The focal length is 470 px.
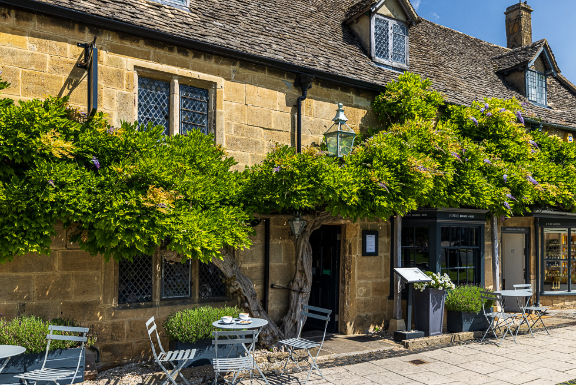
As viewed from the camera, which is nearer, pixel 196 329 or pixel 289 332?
pixel 196 329

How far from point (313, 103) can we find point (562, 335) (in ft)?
24.4

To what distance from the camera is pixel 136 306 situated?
7891mm

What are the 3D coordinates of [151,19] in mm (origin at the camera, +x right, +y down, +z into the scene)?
(-2378, -3015, 8396)

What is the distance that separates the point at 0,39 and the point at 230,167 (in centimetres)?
397

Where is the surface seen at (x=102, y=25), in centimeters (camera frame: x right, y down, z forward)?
(-298, -269, 779)

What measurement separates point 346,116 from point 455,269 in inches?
180

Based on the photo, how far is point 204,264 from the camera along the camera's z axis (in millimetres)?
8685

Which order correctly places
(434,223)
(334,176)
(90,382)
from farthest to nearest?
(434,223) > (334,176) > (90,382)

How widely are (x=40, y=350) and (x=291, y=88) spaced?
6467 mm

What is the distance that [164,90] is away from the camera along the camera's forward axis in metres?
8.60

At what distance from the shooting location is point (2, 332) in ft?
19.9

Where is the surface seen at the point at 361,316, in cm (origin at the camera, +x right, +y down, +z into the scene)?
(164, 276, 1032)

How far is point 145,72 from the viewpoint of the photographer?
27.1 feet

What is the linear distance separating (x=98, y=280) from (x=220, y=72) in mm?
4285

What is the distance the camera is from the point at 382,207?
8.16 m

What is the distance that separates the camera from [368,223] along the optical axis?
10597mm

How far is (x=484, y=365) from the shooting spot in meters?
7.74

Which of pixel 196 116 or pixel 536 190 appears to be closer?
pixel 196 116

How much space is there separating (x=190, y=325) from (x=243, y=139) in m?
3.73

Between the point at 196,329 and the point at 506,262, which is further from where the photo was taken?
the point at 506,262

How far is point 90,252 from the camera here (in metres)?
6.60

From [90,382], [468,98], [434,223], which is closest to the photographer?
[90,382]
